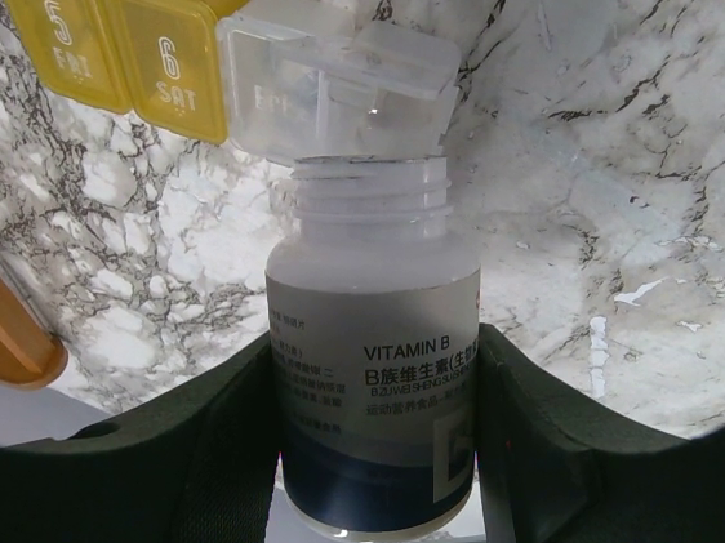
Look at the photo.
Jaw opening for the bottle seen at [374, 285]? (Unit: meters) 0.045
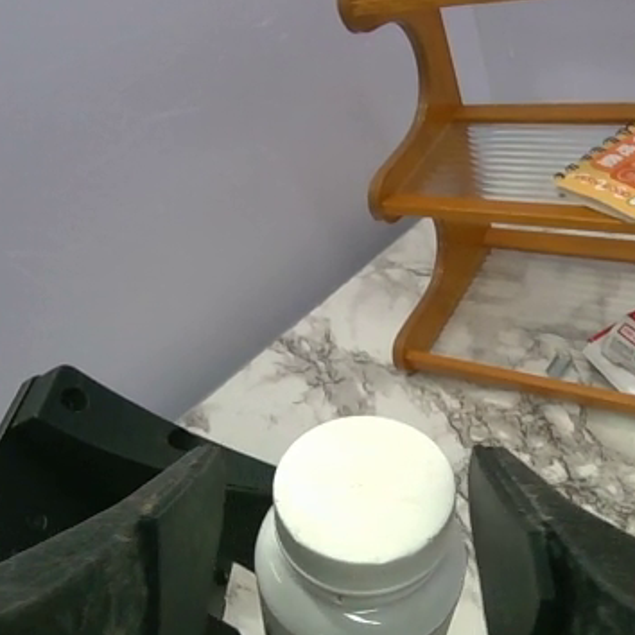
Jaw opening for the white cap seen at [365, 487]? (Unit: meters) 0.036
